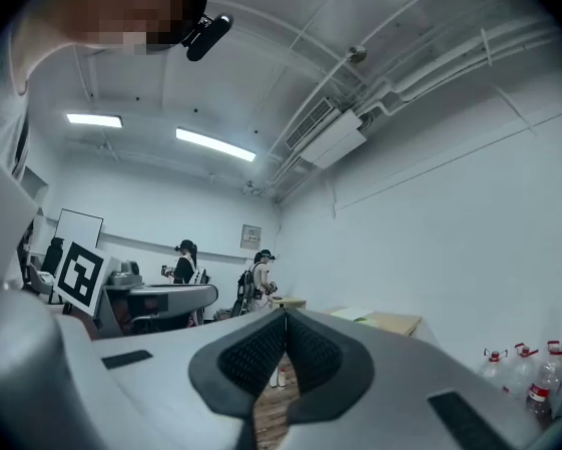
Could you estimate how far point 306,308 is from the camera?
8.0 ft

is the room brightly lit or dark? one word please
bright

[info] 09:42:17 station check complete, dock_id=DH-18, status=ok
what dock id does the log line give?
DH-18

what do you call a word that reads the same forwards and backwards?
a palindrome

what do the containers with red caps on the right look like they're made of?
they look like clear plastic.

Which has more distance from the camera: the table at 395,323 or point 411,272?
Point 411,272

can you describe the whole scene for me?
it's a wide, fisheye-style view of a white-walled room with pipes and an air unit up near the ceiling. two people wearing dark headgear stand in the background near some work surfaces, and a black-and-white square marker is on the left. grey and black gripper parts fill the bottom of the view, with some clear bottles off to the right.

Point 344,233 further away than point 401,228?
Yes

